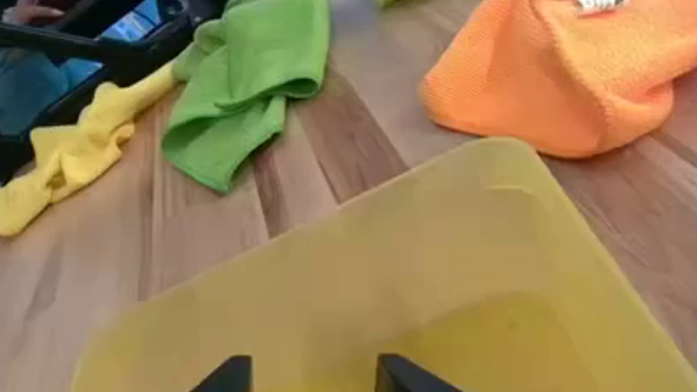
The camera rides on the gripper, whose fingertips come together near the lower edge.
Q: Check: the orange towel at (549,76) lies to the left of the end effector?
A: no
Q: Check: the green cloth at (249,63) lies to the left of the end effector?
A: yes
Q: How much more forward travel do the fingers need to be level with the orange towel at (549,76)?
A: 0.177 m
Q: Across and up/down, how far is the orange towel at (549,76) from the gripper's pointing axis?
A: 0.118 m to the right, then 0.053 m up
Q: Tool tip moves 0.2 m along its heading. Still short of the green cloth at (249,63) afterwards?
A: yes
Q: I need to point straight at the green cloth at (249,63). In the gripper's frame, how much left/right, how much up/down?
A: 0.024 m to the left, then 0.060 m up
